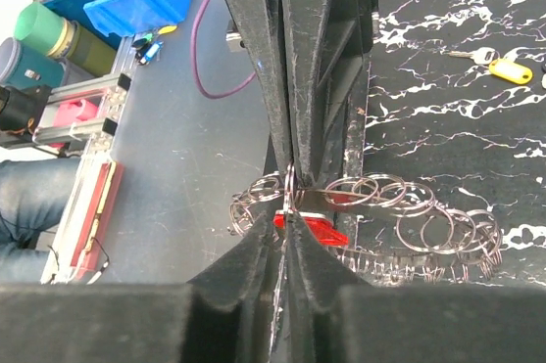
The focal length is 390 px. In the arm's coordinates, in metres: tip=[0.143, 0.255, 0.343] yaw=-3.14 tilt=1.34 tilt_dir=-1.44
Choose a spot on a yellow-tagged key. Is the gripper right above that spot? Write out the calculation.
Yellow-tagged key: at (509, 70)
Going straight down, the gripper lands at: (418, 305)
Gap right in the picture: about 0.142 m
Gap up in the picture: about 0.258 m
Picture right, in the arm's axes = (cos(yaw), sin(yaw)) = (cos(-3.14), sin(-3.14)) = (-1.000, -0.002)
Picture up, in the arm's axes = (-sin(yaw), cos(yaw)) = (0.002, -1.000)
Move = gap right * picture right + gap up * picture up = 0.142 * (-1.000, -0.002) + 0.258 * (0.002, -1.000) = (-0.141, -0.258) m
Goal = tip + move = (0.143, 0.255) + (-0.141, -0.258) = (0.002, -0.003) m
Length of the move = sqrt((-0.141)^2 + (-0.258)^2) = 0.294 m
Lined up (within 0.02 m)? 0.294 >= 0.02, so no
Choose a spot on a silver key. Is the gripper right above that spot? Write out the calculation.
Silver key: at (482, 56)
Going straight down, the gripper lands at: (418, 305)
Gap right in the picture: about 0.120 m
Gap up in the picture: about 0.291 m
Picture right, in the arm's axes = (cos(yaw), sin(yaw)) = (cos(-3.14), sin(-3.14)) = (-1.000, -0.002)
Picture up, in the arm's axes = (-sin(yaw), cos(yaw)) = (0.002, -1.000)
Move = gap right * picture right + gap up * picture up = 0.120 * (-1.000, -0.002) + 0.291 * (0.002, -1.000) = (-0.119, -0.291) m
Goal = tip + move = (0.143, 0.255) + (-0.119, -0.291) = (0.024, -0.036) m
Length of the move = sqrt((-0.119)^2 + (-0.291)^2) = 0.314 m
Lined up (within 0.02 m)? 0.314 >= 0.02, so no
